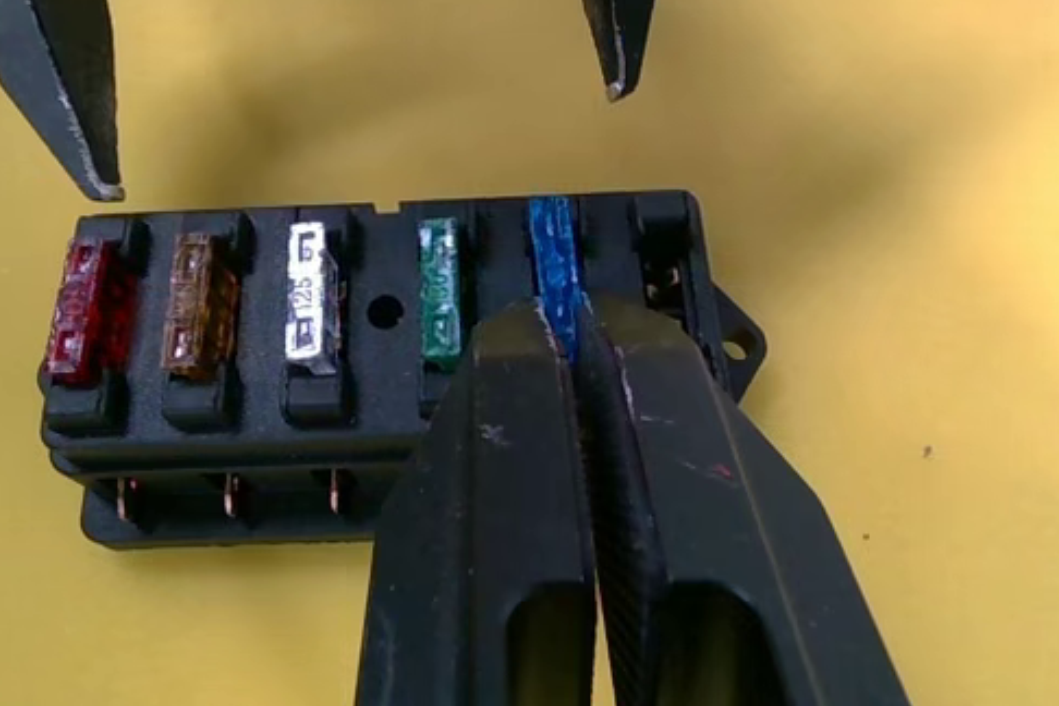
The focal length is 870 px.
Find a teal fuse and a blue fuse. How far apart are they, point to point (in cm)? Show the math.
Teal fuse: pixel (439, 258), depth: about 11.4 cm
Blue fuse: pixel (552, 214), depth: about 11.8 cm
Offset across the image: about 1.6 cm
Depth offset = 11.8 - 11.4 = 0.4 cm
Straight-line distance = sqrt(offset across the image^2 + depth offset^2) = sqrt(1.6^2 + 0.4^2) = 1.6 cm
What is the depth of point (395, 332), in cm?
11.5
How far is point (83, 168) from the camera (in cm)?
11.5
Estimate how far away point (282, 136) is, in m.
0.159
